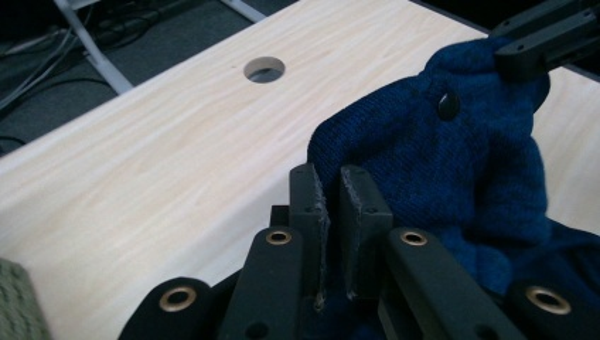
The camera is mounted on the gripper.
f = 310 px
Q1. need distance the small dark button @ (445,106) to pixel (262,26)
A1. I'd say 36.7 centimetres.

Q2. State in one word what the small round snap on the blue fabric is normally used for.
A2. fastening

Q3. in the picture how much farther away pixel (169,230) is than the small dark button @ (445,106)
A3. 13.7 centimetres farther.

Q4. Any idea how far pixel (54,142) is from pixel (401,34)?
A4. It comes to 43.1 centimetres.

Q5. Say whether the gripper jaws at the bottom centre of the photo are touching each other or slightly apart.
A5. slightly apart

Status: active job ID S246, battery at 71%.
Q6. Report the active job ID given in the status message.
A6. S246

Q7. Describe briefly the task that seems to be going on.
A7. handling a blue fabric item

